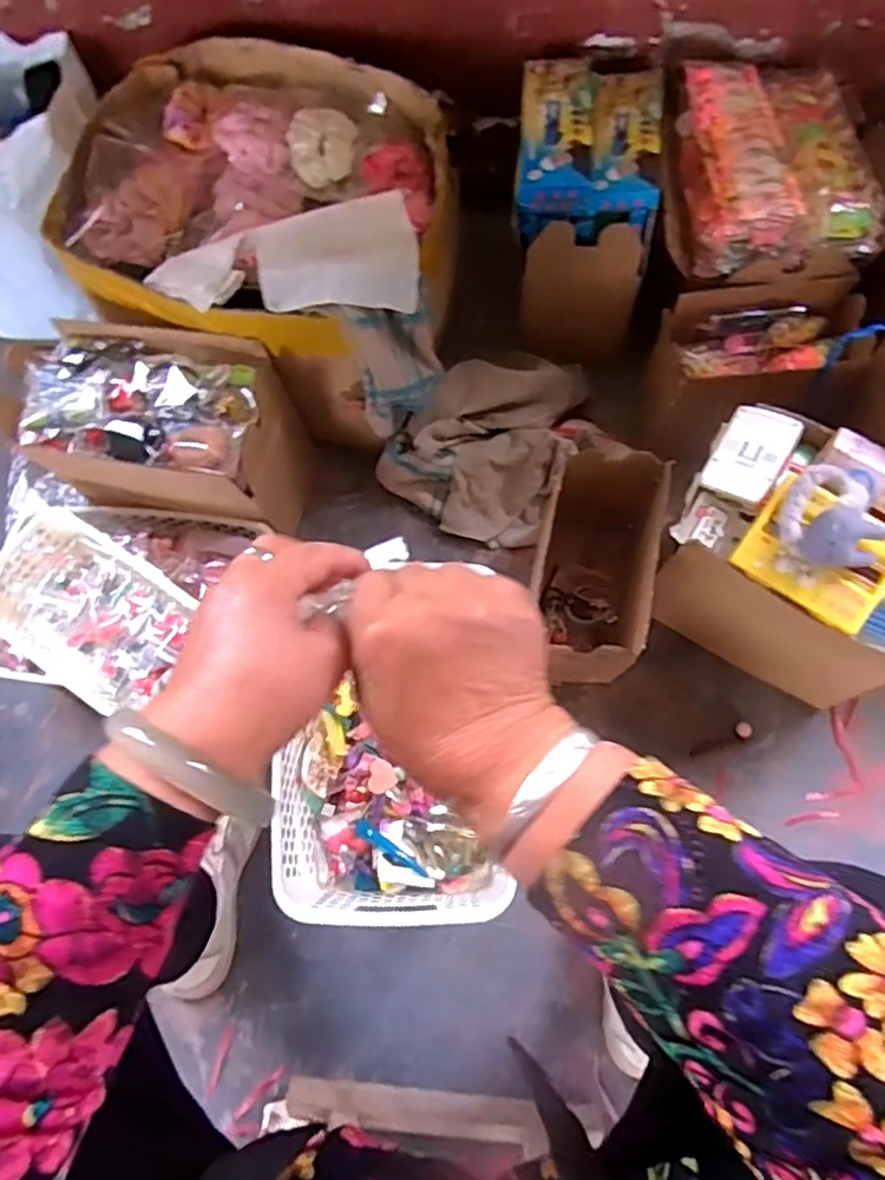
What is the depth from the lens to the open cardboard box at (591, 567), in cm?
72.9
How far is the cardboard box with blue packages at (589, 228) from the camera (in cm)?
82.1
